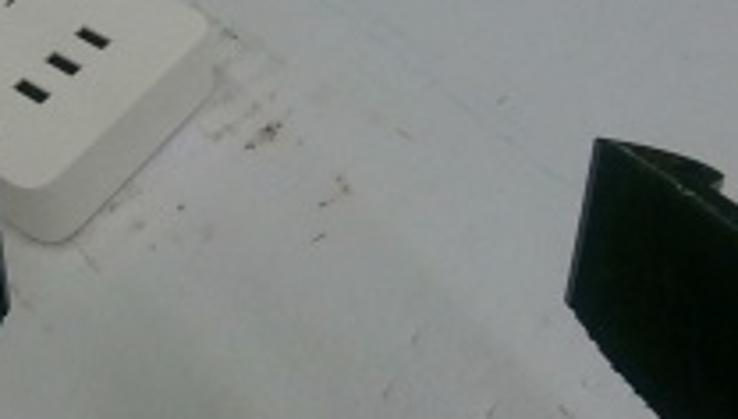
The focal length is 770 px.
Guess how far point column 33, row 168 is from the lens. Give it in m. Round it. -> 0.20 metres
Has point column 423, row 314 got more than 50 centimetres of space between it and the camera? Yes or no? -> No
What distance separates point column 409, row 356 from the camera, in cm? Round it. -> 22 centimetres
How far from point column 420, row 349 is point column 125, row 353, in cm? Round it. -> 8 centimetres
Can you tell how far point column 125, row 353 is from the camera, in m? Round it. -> 0.21 metres
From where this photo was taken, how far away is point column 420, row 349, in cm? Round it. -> 22 centimetres
